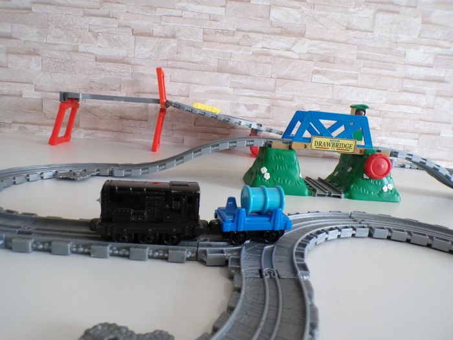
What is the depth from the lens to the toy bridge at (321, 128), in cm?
39.7
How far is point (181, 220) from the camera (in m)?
0.194
